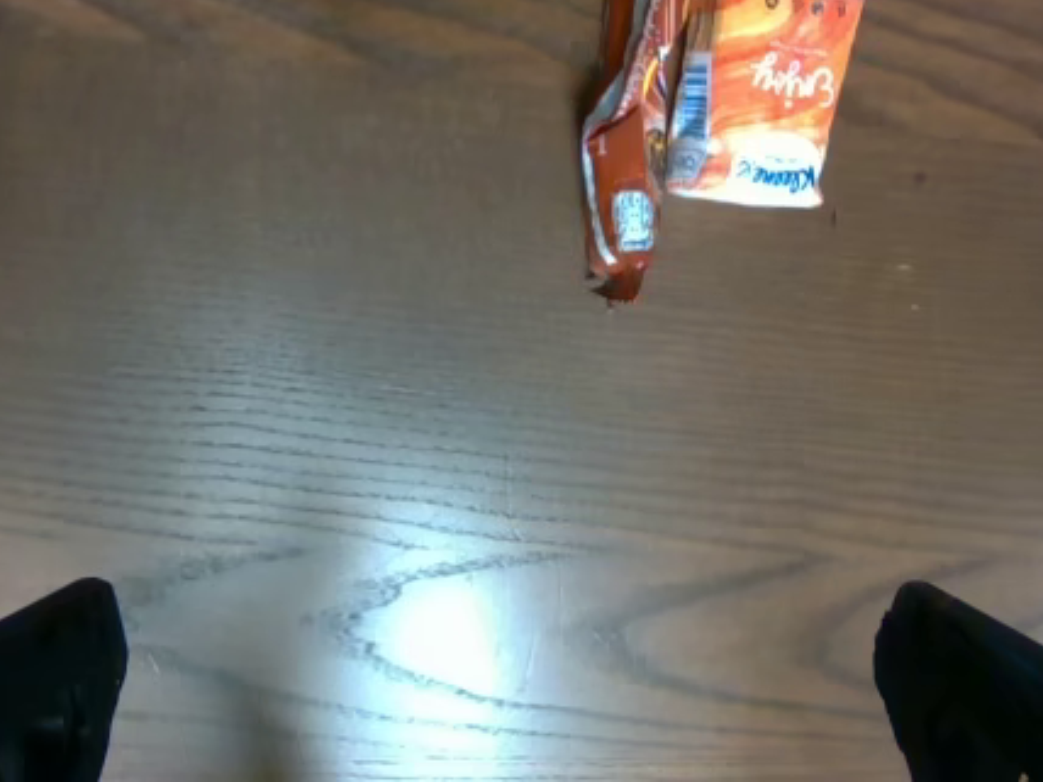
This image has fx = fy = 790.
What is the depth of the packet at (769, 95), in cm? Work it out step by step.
Physical size ≈ 5.3 cm
Endpoints: (681, 79), (835, 107)
Size in the image = √((835 - 681)² + (107 - 79)²) = 157 px
Depth = focal length · physical size / size in the image = 790 · 5.3 / 157 = 26.7 cm
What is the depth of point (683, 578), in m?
0.34
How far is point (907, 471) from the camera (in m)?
0.34
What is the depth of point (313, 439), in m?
0.30
